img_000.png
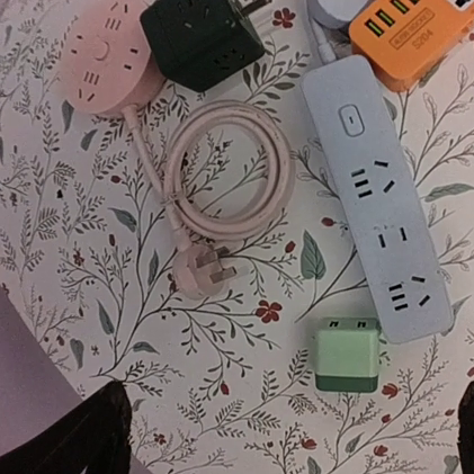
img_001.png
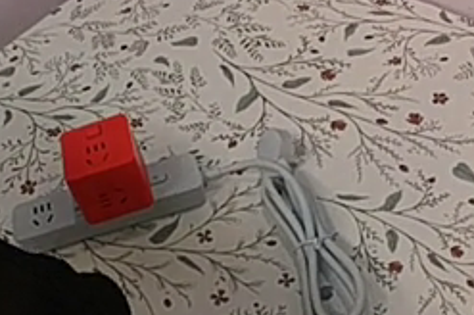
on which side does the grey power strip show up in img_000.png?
Right
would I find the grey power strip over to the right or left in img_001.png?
Left
